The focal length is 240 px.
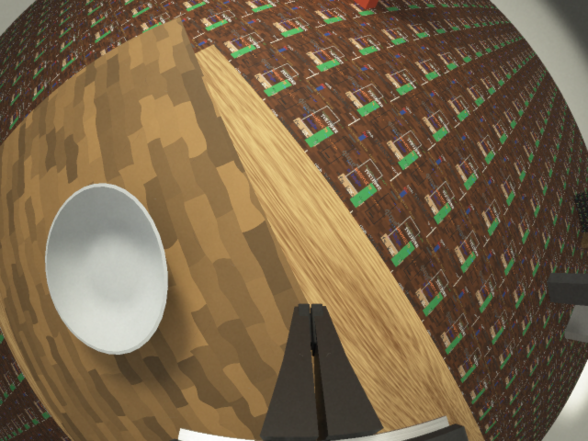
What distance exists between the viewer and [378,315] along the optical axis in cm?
20.8

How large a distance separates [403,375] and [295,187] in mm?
229

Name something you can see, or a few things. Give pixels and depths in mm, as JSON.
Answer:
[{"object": "bowl", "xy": [107, 269], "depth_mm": 178}]

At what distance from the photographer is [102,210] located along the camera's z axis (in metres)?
0.175

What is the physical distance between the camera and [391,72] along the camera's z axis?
3.220 ft

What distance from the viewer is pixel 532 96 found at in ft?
4.074

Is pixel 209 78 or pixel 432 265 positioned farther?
pixel 432 265

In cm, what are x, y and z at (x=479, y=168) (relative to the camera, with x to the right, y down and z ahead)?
(97.4, -27.3, 98.5)

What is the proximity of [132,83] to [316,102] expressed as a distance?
0.820m

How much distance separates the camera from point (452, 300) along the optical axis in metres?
0.881

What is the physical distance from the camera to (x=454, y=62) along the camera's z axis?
3.544ft

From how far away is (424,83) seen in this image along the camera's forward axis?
39.54 inches

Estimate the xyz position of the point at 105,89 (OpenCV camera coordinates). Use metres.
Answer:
(-0.232, -0.161, 0.200)

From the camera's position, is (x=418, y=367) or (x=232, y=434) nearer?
(x=232, y=434)

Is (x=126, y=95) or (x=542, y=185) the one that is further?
(x=542, y=185)

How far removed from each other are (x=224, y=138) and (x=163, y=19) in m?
1.420

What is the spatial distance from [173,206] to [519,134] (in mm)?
2032

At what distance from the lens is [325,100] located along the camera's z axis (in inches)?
35.84
